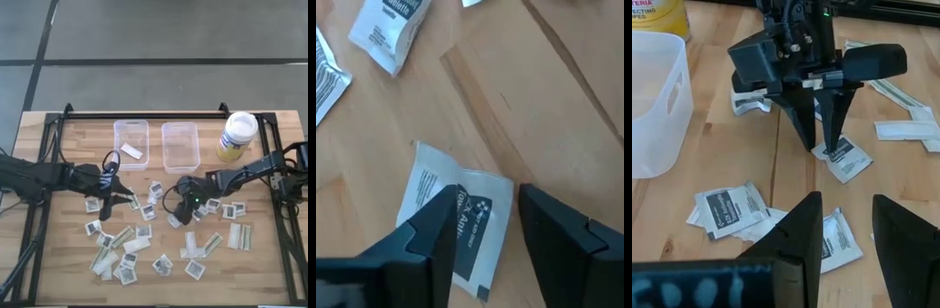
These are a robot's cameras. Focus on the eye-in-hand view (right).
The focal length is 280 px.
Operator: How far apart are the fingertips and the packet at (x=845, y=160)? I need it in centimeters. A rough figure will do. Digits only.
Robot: 21
